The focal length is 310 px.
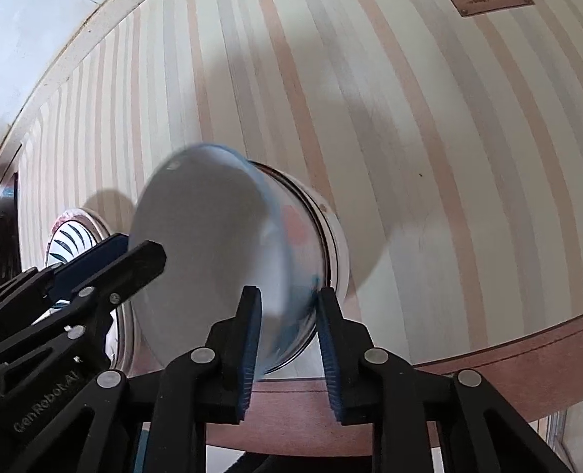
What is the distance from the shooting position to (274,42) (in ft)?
0.717

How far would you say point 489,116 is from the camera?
15.8 centimetres

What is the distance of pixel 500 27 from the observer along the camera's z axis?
14.6 centimetres

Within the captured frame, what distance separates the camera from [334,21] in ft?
0.648

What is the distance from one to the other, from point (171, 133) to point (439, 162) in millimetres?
227

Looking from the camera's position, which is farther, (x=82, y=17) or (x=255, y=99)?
(x=82, y=17)

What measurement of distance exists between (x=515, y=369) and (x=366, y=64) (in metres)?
0.234

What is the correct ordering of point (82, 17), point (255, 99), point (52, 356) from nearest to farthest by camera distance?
point (52, 356)
point (255, 99)
point (82, 17)

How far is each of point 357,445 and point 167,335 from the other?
166 millimetres

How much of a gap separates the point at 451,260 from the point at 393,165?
7.0cm

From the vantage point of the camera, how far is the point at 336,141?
0.201m

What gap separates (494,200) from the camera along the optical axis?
6.32 inches

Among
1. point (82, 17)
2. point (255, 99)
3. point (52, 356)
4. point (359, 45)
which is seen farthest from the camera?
point (82, 17)

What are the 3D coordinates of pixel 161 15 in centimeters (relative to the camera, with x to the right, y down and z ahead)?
(-15.6, -26.3, 27.8)

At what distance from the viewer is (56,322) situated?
0.088m

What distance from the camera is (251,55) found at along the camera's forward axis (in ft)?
0.746

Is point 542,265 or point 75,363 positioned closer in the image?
point 75,363

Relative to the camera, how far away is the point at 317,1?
0.663 feet

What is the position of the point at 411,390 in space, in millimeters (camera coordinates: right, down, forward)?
(28, 37, 63)

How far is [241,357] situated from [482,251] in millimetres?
158

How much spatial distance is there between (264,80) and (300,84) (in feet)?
0.108

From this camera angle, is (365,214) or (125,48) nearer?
(365,214)

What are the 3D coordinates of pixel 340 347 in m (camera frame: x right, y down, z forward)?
(0.014, 0.032, 0.085)
